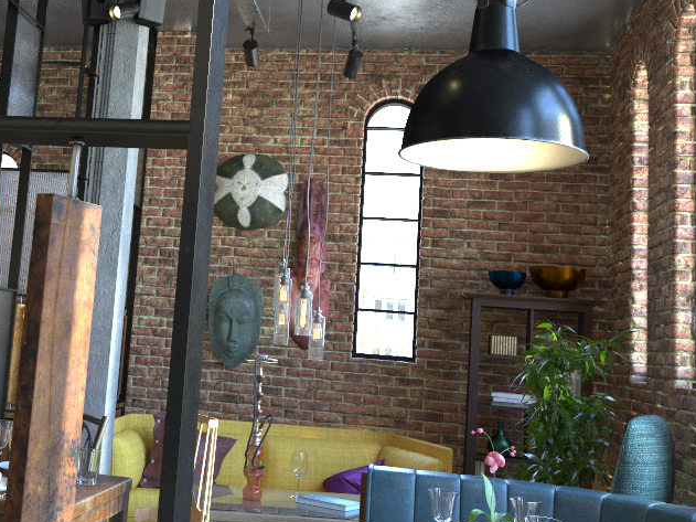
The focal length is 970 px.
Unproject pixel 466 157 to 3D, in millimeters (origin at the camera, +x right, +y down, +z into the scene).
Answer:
(368, -331, 3173)

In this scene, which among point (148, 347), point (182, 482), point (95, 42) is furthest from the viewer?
point (148, 347)

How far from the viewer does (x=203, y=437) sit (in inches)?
230

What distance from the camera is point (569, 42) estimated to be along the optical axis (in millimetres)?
6485

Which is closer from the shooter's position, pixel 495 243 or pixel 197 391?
pixel 197 391

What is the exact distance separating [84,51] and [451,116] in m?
2.93

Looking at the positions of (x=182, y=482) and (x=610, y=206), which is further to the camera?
(x=610, y=206)

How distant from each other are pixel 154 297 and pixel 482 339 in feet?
6.97

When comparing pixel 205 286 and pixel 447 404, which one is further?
pixel 447 404

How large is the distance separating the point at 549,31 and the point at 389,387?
247 cm

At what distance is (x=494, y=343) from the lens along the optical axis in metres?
6.19

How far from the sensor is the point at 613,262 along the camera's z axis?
6.27 m

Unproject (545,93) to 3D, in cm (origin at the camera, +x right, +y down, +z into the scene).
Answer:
(53, -46, 273)

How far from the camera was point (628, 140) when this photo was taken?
19.6 feet

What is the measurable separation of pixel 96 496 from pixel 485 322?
3698mm

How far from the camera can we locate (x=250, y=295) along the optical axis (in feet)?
21.5

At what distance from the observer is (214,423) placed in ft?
11.2

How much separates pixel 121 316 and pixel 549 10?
3.06m

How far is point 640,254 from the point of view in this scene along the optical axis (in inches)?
230

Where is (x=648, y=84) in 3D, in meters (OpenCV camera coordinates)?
(1.58, -0.95, 5.48)

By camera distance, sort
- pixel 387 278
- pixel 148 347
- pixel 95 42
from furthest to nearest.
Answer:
pixel 387 278 > pixel 148 347 > pixel 95 42

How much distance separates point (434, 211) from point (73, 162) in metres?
6.00

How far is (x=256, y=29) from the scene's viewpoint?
593 cm
